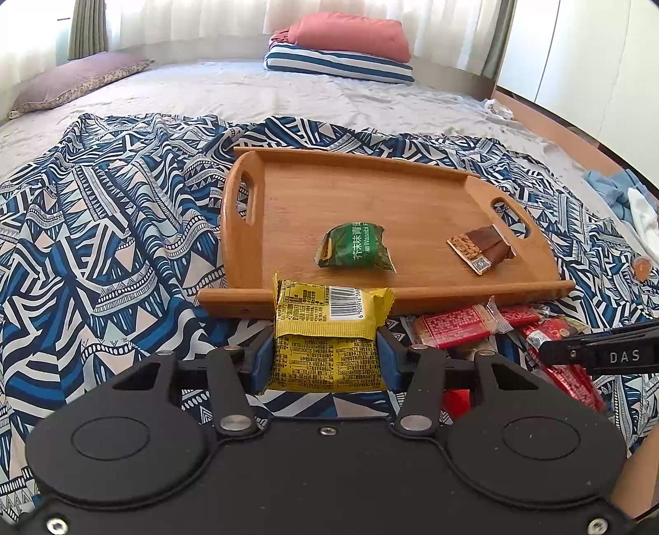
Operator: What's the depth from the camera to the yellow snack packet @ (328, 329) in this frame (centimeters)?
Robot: 14.2 cm.
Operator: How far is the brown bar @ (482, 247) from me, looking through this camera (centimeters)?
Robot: 28.9 cm.
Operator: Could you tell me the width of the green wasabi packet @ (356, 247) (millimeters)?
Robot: 53 mm.
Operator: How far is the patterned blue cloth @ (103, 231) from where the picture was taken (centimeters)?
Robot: 24.1 cm.
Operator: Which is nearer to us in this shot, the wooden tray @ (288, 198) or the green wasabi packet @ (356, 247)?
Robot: The green wasabi packet.
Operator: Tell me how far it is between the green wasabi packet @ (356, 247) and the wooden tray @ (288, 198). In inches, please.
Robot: 4.5 in.
